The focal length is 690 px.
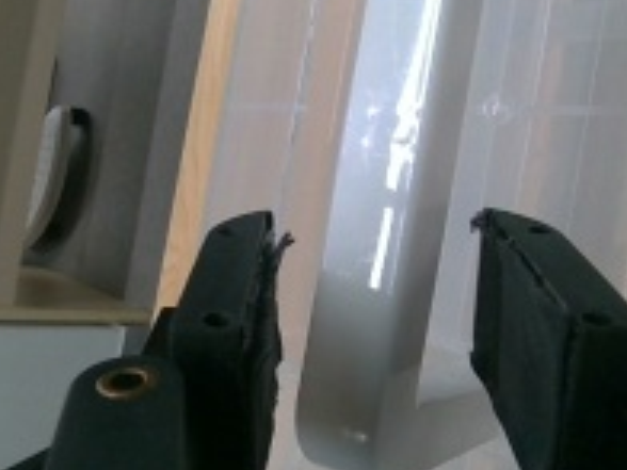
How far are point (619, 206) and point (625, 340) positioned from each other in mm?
235

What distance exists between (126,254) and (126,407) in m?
1.68

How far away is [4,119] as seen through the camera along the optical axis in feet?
4.34

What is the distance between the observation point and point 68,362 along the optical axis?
1.45 meters

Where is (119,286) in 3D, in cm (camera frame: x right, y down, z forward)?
(-47.3, 12.5, 168.8)

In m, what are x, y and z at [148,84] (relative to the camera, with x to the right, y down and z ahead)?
(-0.406, -0.370, 1.696)

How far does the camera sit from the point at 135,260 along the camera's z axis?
1.65 meters

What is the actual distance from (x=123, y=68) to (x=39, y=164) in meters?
0.34

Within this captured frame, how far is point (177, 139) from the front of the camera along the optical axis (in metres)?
1.58

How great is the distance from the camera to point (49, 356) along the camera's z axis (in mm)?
1424

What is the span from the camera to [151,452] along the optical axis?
61 millimetres

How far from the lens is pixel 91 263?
180.0 cm

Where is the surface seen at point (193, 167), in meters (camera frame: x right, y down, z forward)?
(-0.088, -0.049, 0.506)

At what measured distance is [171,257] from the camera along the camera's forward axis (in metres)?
0.52

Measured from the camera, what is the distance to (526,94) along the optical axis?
32.2 cm
